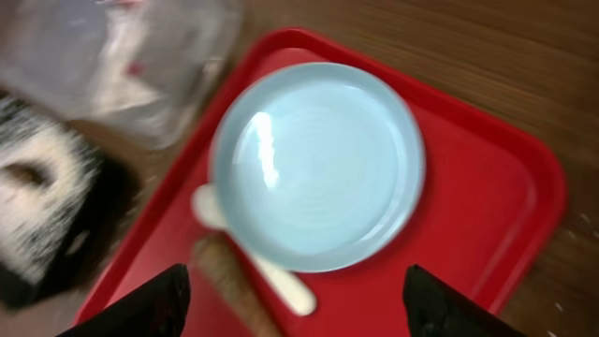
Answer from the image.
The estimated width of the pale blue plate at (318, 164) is 18.7 cm.
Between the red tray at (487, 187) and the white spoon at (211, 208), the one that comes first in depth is the red tray.
